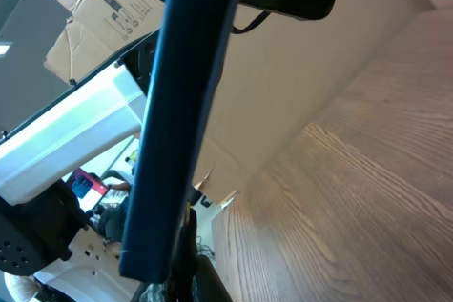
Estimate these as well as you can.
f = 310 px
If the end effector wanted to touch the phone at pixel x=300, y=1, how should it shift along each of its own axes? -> 4.7 cm to the right, 7.7 cm up, 7.5 cm forward
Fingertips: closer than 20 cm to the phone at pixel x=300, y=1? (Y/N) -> Y
